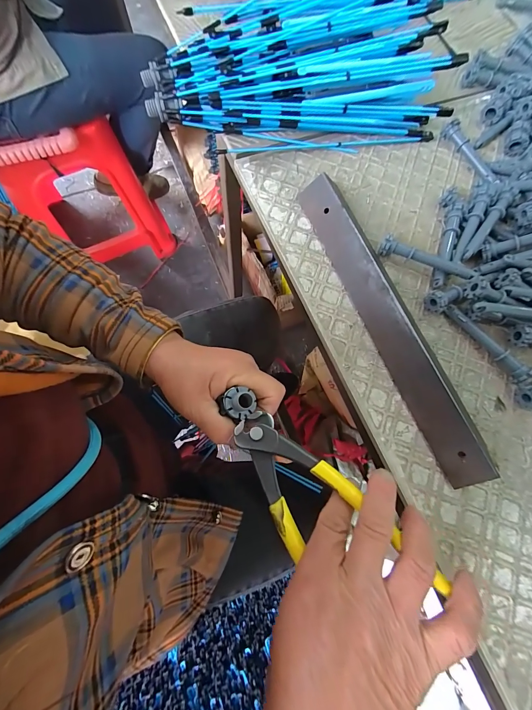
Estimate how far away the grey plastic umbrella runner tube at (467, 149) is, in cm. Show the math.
Edge pixels: (451, 121), (493, 181)
True size ≈ 8.6 cm
Size in pixels = √((493 − 451)² + (181 − 121)²) = 73 px
Focal length ≈ 310 px
Distance from the camera = focal length × true size / size in pixels = 310 × 8.6 / 73 = 36.5 cm
